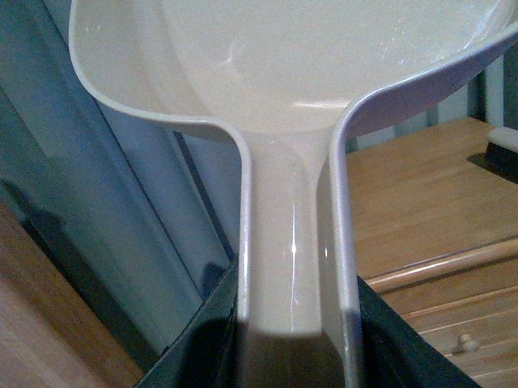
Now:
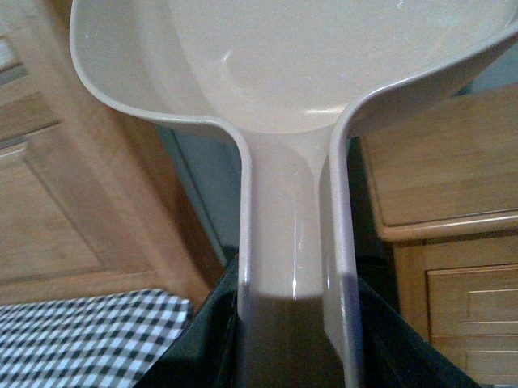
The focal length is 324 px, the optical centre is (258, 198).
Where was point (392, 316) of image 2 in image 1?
on the gripper
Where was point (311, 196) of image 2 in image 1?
moved
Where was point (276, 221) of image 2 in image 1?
moved
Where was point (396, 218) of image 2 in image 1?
hidden
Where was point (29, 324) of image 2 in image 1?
out of view
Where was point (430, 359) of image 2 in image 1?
on the gripper
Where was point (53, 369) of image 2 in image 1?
out of view
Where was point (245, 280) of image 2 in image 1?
moved
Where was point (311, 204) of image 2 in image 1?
moved
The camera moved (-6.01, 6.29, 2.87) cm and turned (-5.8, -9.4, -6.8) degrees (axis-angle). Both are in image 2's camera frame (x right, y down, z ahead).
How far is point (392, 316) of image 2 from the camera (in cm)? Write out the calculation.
In image 1: it moves with the camera, so can't triangulate
Depth by eye ≈ 7.4 cm
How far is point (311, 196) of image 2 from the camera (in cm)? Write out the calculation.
In image 1: it moved, so can't triangulate
Depth by eye ≈ 10.2 cm
